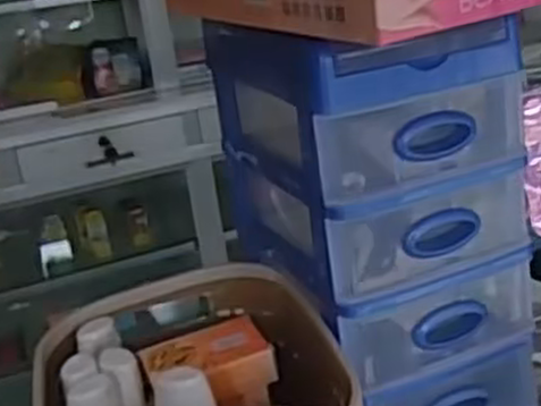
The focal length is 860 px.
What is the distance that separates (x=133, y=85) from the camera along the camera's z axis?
6.294ft

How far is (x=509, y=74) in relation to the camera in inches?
18.68

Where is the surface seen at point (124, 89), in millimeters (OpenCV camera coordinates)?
(-316, -251, 1917)

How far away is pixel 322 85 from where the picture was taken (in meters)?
0.435

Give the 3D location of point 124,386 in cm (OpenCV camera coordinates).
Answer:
(-8.1, 10.3, 50.1)

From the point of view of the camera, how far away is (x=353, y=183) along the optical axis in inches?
18.31

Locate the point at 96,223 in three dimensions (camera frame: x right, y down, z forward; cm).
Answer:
(-36.1, 4.3, 186.1)

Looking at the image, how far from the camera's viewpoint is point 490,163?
1.622 feet

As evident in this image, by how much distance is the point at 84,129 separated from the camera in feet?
5.603

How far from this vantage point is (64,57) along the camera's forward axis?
73.95 inches

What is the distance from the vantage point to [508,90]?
0.478 metres

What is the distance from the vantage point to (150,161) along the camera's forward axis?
1779mm
